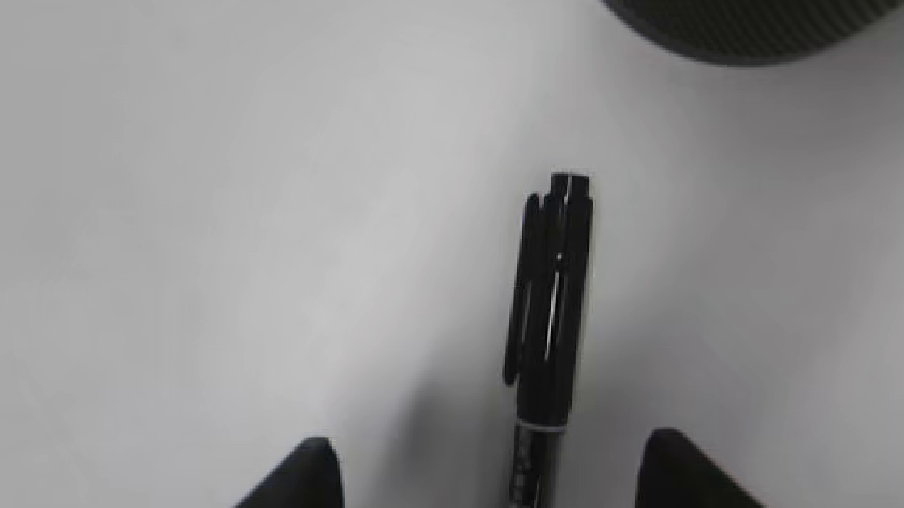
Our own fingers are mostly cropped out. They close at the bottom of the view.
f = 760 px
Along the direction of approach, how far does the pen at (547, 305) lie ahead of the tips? 0.041 meters
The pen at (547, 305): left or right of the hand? right
